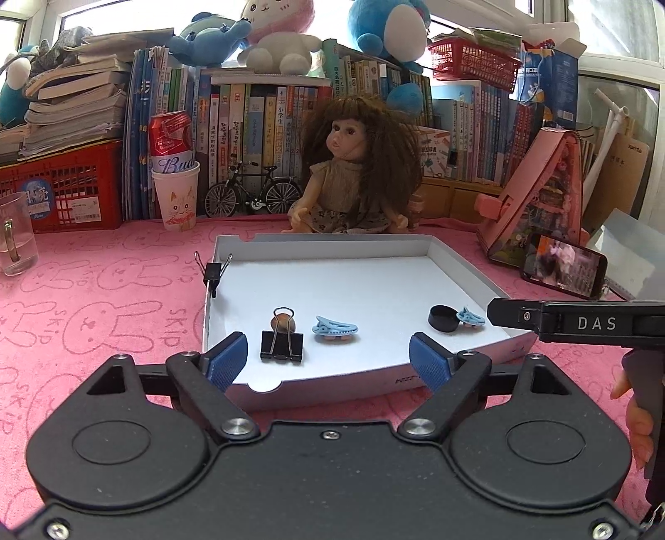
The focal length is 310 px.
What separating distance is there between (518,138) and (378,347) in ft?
2.14

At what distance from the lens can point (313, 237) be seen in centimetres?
38.5

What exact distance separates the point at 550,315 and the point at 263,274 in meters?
0.29

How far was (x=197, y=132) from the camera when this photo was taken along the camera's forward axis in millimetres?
453

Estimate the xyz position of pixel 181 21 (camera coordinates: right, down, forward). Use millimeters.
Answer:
(-317, -511, 451)

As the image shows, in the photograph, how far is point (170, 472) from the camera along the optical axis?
0.134 feet

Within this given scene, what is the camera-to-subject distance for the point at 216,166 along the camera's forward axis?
0.49 m

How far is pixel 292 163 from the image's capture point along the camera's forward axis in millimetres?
525

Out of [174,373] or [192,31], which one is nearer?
[174,373]

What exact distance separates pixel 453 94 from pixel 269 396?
26.24 inches

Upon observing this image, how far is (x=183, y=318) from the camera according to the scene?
0.857ft

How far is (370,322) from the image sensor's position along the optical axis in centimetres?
29.1

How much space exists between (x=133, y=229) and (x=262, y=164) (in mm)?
248

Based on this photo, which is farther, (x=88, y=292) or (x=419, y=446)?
(x=88, y=292)

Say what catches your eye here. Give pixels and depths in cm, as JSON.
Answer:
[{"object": "brown bead", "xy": [284, 320], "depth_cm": 25.0}, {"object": "black binder clip", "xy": [283, 345], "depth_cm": 23.2}]

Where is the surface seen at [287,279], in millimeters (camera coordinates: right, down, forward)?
(-48, 19, 342)

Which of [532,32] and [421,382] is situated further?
[532,32]

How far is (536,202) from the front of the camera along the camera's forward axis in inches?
16.09
